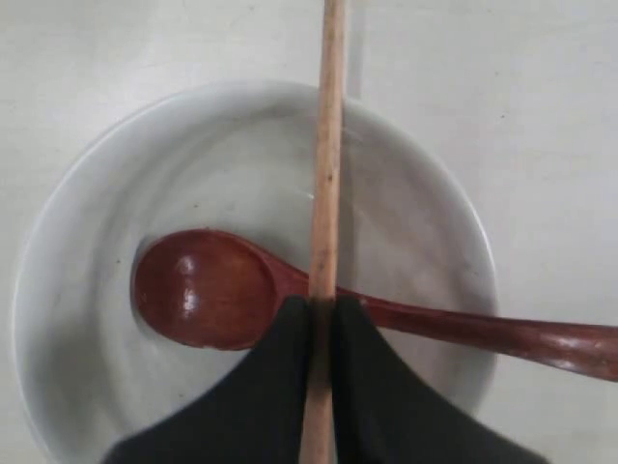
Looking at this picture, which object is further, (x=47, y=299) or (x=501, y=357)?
(x=501, y=357)

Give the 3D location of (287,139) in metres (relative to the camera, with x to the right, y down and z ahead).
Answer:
(-0.007, -0.024, 0.158)

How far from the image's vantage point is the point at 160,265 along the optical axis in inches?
6.08

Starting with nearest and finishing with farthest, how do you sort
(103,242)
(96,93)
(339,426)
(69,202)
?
(339,426) → (69,202) → (103,242) → (96,93)

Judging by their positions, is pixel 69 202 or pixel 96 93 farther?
pixel 96 93

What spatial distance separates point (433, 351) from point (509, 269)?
0.207ft

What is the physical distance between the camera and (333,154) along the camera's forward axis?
0.124 m

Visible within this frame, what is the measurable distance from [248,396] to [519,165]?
0.522 ft

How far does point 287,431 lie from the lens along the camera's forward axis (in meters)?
0.062

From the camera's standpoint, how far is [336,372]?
9.5 centimetres

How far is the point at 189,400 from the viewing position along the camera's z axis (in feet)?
0.549

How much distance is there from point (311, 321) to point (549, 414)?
13.9 centimetres

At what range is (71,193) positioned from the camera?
12.3cm

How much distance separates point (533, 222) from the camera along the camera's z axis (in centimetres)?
19.3

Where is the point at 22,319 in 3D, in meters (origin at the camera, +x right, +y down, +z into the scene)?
(-0.072, 0.027, 0.121)

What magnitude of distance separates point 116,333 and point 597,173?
19.2 cm

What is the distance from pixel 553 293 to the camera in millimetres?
195

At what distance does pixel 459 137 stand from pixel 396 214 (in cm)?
5.2

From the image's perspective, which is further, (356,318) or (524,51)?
(524,51)

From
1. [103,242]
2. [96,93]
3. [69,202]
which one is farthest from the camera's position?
[96,93]

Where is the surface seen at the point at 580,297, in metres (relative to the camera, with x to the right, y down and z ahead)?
(0.111, 0.034, 0.196)

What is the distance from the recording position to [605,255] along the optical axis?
0.197 metres

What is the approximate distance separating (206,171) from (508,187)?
0.118 metres
